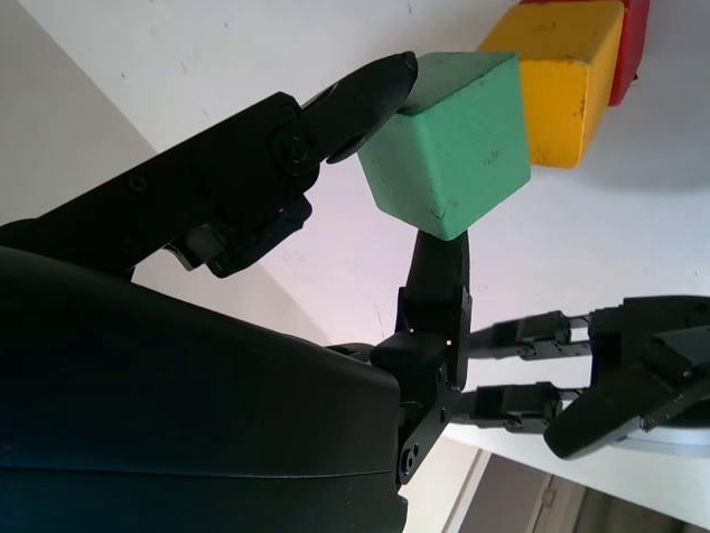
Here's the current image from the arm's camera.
Depth reading at the point at (213, 34) in millimeters? Number only.
393
closest to cam between the point at (338, 281) and the point at (325, 329)?
point at (338, 281)
which one is more distant the point at (530, 206) or the point at (554, 352)
point at (530, 206)
How far does the point at (89, 82) lie from the point of view of this shot in millimeters? Number only.
595
Let me know the depth of the point at (688, 140). (in millimeters) Number only.
237
So how far is the point at (530, 206) from the point at (325, 329) in millimeters? Number only.
522
